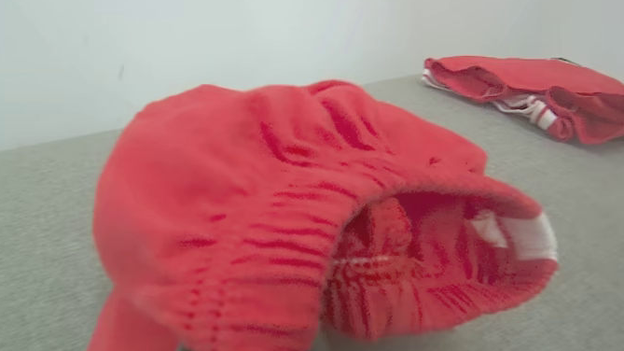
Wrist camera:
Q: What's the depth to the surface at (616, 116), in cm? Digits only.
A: 39.0
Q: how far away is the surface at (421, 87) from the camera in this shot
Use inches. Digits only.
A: 19.9
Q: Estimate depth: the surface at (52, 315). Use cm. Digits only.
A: 17.6
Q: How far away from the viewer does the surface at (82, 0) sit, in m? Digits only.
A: 0.458
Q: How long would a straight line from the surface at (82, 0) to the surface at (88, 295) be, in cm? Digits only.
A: 38.4
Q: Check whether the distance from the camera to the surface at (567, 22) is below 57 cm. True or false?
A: false
